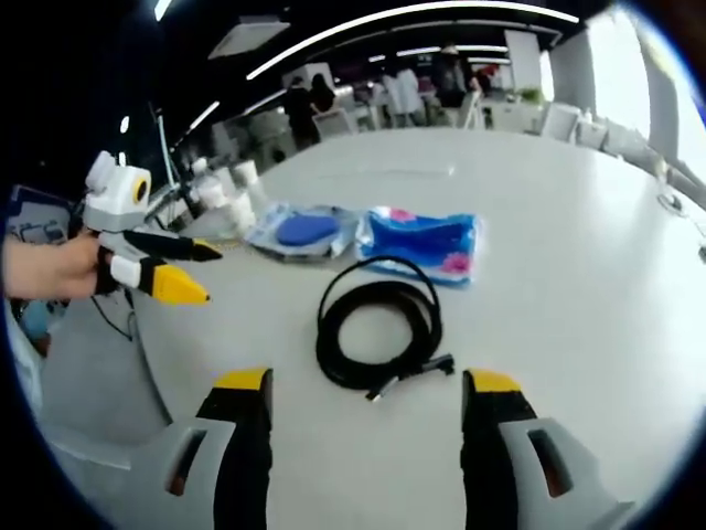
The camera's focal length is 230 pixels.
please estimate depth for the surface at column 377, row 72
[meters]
Close to 2.535m.
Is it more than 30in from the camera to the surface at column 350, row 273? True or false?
false
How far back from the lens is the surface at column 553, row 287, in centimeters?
Roughly 17.7cm.
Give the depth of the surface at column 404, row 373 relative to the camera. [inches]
Maybe 5.8in.
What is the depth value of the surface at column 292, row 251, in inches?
It's 12.0in away.
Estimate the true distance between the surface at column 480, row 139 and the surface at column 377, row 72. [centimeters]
Around 315.1cm.
